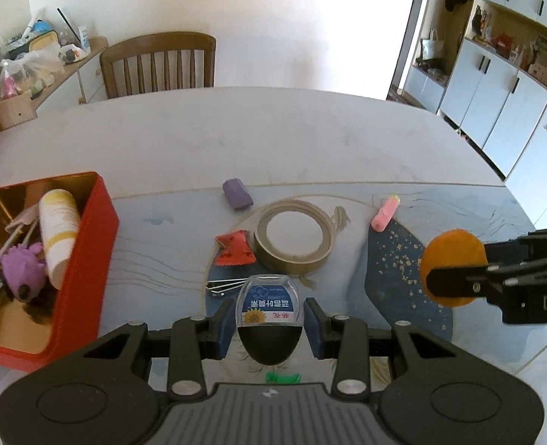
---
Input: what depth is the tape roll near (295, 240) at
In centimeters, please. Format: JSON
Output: {"answer_cm": 25.3}
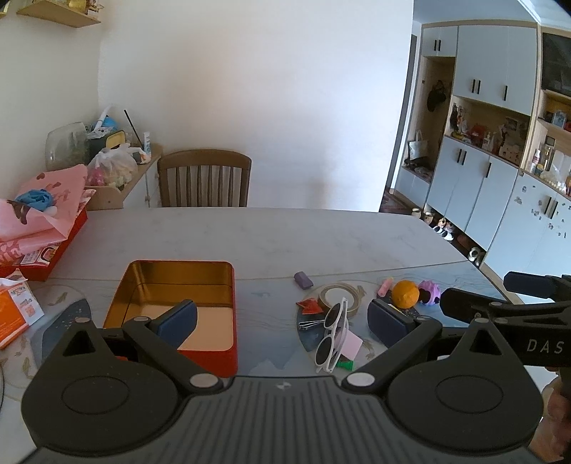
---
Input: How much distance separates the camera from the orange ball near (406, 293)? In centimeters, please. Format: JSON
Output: {"answer_cm": 44.1}
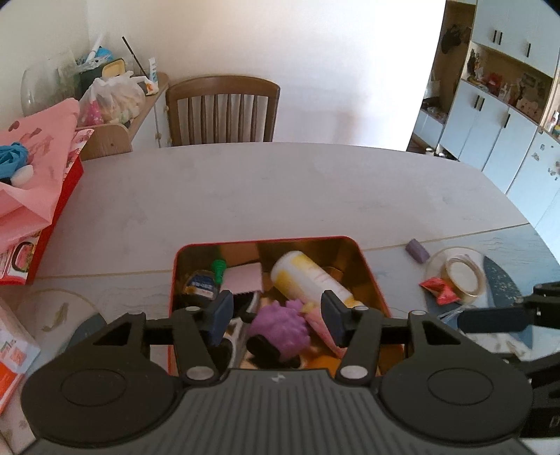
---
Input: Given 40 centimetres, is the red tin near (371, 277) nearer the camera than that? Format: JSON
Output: {"answer": true}
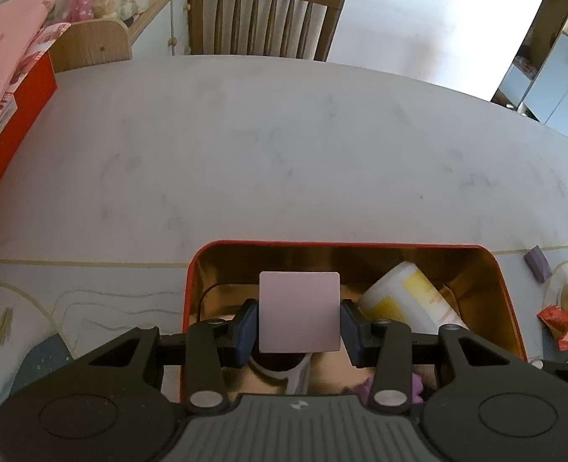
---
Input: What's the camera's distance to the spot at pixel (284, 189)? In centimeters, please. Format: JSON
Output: {"answer_cm": 25.6}
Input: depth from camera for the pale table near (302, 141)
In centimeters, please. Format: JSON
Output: {"answer_cm": 29.2}
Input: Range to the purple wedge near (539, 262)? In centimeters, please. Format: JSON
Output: {"answer_cm": 23.5}
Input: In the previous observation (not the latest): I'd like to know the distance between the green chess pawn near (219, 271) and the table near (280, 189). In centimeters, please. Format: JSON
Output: {"answer_cm": 20.1}
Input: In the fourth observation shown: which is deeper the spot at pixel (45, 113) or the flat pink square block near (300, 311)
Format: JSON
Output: {"answer": "spot at pixel (45, 113)"}
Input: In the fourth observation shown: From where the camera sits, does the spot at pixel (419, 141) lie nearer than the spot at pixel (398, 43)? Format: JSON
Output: {"answer": true}
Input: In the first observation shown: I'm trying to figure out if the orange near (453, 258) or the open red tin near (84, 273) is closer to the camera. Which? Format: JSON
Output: {"answer": "orange"}
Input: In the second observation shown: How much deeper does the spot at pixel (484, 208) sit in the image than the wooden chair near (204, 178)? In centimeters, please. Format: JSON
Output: {"answer_cm": 60.3}
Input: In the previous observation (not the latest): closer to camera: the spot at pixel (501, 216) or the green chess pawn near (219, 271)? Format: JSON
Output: {"answer": "green chess pawn near (219, 271)"}
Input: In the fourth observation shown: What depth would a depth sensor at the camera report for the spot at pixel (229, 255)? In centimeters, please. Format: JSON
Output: {"answer_cm": 15.9}
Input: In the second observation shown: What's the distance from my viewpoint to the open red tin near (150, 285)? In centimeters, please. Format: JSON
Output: {"answer_cm": 43.4}
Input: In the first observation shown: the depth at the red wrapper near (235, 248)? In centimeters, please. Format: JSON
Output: {"answer_cm": 23.6}
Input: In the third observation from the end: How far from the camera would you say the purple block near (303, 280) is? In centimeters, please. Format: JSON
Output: {"answer_cm": 49.7}
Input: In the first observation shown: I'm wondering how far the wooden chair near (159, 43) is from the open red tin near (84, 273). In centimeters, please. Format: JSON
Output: {"answer_cm": 99.9}
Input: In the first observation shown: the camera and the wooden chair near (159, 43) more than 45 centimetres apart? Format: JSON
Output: {"answer": true}
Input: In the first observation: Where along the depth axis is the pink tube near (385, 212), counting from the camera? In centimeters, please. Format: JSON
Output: {"answer_cm": 29.6}
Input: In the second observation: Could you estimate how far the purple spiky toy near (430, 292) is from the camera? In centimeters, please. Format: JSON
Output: {"answer_cm": 45.1}
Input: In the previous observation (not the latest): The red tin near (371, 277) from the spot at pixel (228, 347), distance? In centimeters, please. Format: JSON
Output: {"answer_cm": 14.5}
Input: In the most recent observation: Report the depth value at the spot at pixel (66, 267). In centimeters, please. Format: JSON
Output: {"answer_cm": 19.1}
